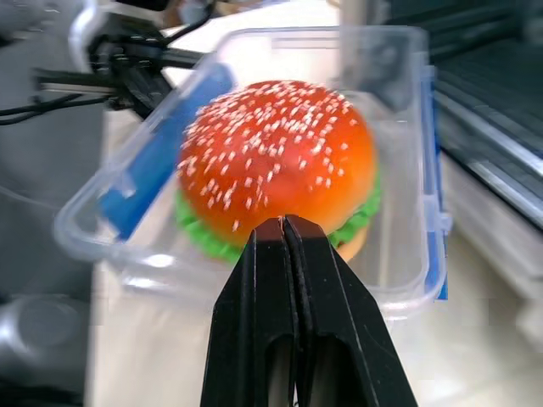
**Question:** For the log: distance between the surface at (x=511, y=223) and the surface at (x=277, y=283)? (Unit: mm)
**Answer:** About 163 mm apart.

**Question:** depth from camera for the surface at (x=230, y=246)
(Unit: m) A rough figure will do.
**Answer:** Somewhere near 0.16 m.

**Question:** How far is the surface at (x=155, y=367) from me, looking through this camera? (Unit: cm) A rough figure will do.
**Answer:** It's roughly 20 cm from the lens.

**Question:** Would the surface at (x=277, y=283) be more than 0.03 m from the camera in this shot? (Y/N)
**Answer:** Y

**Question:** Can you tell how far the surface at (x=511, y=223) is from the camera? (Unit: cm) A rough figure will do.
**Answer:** Its depth is about 17 cm.

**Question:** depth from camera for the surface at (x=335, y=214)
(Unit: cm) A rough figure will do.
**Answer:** Its depth is about 15 cm.

